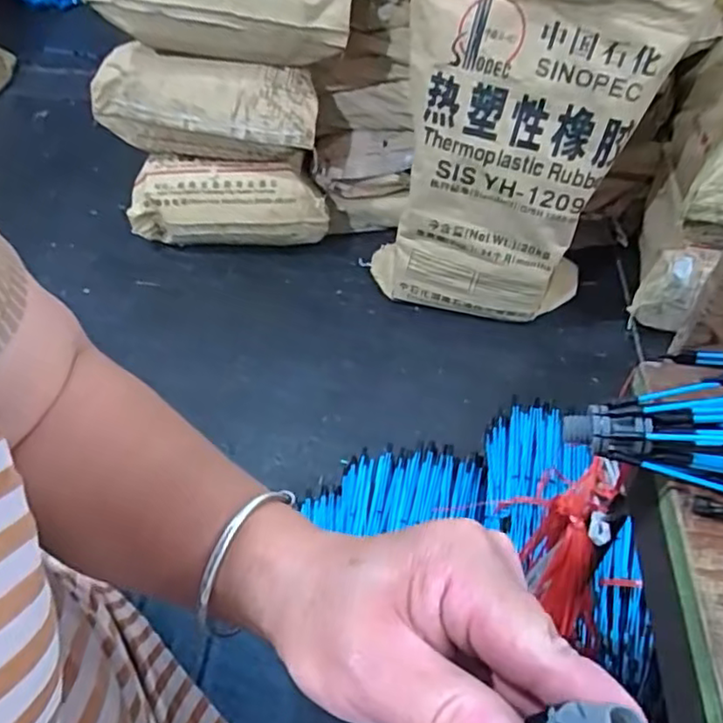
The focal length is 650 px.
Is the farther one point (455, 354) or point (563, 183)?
point (455, 354)

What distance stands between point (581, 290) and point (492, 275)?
0.422 metres

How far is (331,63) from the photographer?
1.724 meters

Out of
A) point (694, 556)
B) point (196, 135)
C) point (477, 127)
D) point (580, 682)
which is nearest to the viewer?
point (580, 682)

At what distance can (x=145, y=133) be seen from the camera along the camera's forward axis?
1.671 meters

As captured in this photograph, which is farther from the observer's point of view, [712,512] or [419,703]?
[712,512]

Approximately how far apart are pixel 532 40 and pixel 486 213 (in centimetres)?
33.9

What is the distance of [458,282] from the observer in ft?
5.004

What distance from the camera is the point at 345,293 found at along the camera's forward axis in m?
1.716

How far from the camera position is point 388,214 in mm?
1870

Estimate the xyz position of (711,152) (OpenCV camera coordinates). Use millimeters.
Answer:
(749, -446, 1416)

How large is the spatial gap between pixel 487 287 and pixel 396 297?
243mm

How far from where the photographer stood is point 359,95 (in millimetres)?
1706

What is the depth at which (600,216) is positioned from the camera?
70.95 inches

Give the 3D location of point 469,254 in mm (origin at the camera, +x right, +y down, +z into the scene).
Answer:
(243, -238, 1475)

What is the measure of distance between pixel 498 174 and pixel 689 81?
2.072ft

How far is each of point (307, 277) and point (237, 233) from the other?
0.728ft

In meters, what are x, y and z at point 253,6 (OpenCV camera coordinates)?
(-0.224, -0.736, 1.386)

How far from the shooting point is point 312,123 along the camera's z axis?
5.060ft

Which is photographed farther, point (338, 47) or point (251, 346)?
point (251, 346)

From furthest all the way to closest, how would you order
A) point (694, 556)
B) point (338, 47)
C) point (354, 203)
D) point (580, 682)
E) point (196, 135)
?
point (354, 203), point (196, 135), point (338, 47), point (694, 556), point (580, 682)

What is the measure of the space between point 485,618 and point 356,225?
1.805 meters

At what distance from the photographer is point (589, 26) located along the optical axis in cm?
111.5
